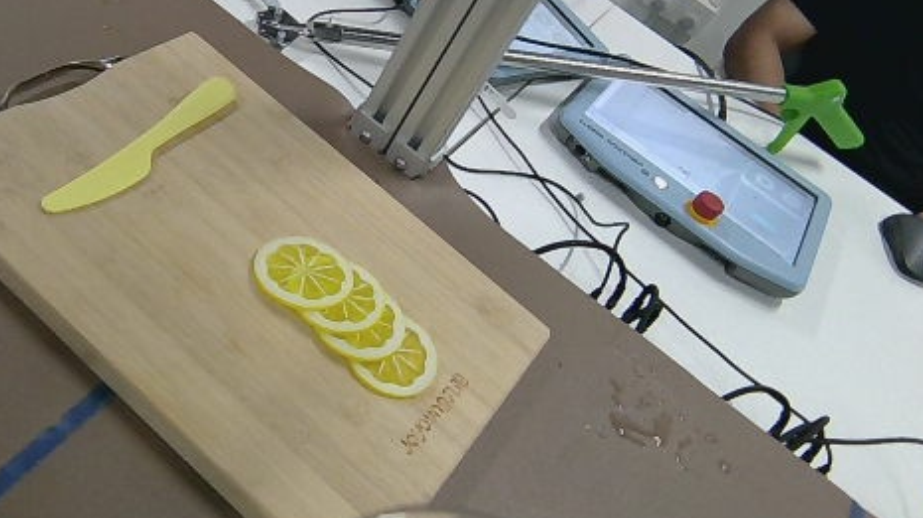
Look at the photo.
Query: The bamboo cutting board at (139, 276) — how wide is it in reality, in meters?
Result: 0.321 m
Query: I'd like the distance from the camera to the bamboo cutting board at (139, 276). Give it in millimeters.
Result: 500 mm
